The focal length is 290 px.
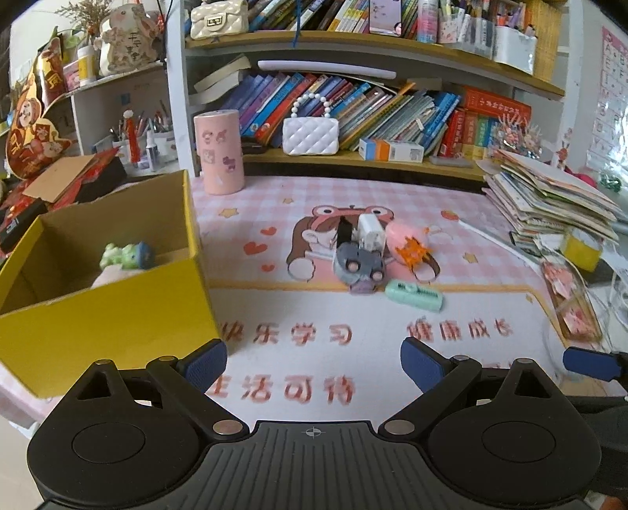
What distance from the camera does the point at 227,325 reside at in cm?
30.6

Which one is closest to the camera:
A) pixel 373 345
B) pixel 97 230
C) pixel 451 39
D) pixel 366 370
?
pixel 366 370

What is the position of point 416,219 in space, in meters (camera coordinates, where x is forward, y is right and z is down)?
(0.507, 0.183, -0.094)

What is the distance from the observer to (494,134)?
588 millimetres

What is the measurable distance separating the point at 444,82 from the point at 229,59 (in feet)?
1.898

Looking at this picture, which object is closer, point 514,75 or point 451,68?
point 514,75

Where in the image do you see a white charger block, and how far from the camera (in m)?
[371, 232], 0.381 m

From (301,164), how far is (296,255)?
34.8 cm

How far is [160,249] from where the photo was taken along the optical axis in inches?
15.60

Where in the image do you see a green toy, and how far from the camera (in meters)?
(128, 255), 0.338 meters

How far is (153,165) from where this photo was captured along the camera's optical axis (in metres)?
0.710

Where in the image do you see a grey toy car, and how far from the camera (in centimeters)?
[357,267], 32.1 centimeters

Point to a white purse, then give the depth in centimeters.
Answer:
(310,135), 61.6 centimeters

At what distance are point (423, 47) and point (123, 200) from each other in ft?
2.113

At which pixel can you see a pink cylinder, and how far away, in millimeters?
(218, 151), 511 millimeters

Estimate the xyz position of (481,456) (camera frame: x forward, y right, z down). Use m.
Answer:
(0.045, 0.035, 0.039)

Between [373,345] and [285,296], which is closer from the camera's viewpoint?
[373,345]

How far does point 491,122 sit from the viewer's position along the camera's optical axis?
2.130ft

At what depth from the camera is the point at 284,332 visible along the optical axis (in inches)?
11.90

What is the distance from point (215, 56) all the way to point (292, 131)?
30.8cm

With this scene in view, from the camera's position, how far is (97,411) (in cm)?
5.4

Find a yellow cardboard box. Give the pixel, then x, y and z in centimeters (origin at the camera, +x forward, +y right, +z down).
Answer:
(118, 314), at (18.9, -15.4, 3.4)

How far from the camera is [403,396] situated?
244 mm
